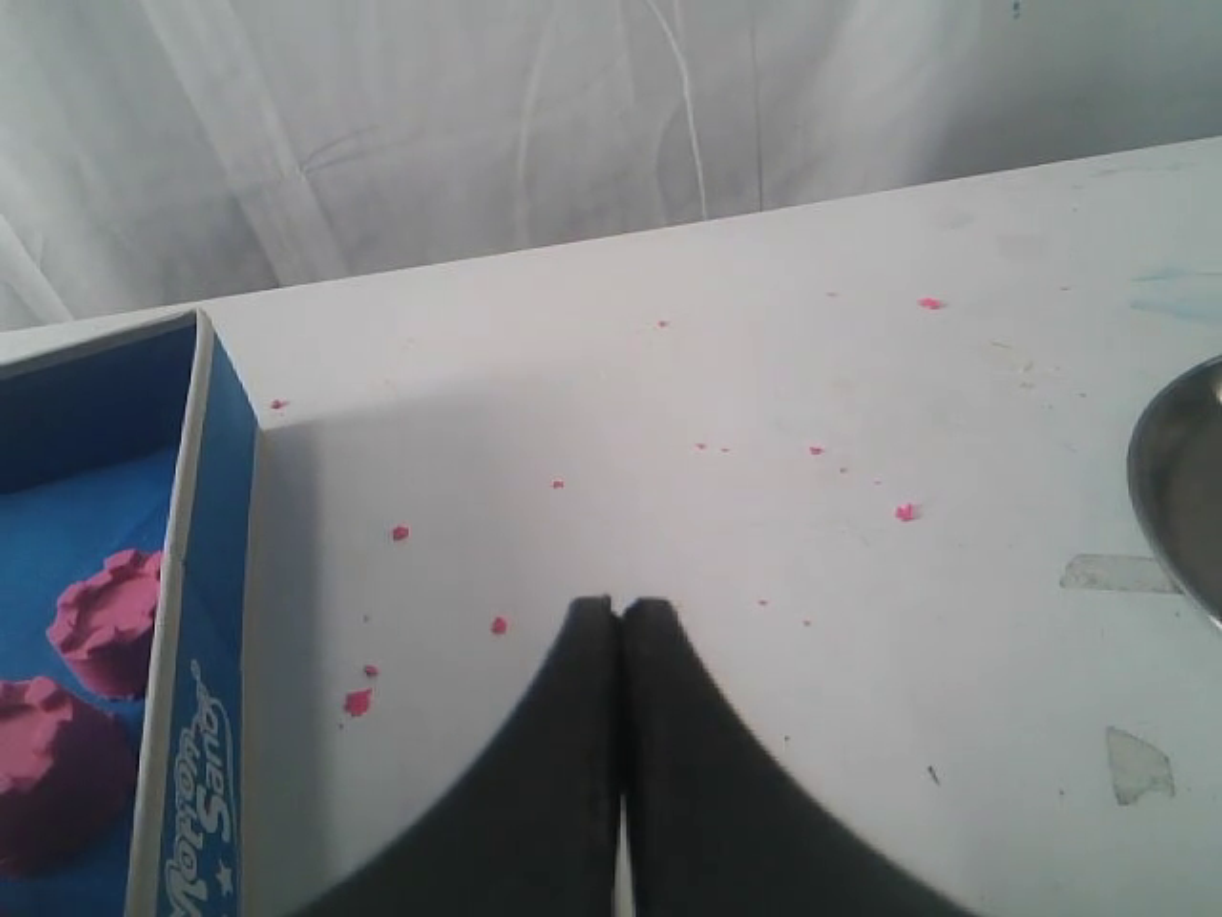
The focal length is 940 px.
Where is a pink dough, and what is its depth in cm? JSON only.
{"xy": [100, 631], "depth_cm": 43.0}
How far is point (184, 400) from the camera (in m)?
0.546
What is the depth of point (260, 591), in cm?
47.3
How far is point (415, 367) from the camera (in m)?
0.612
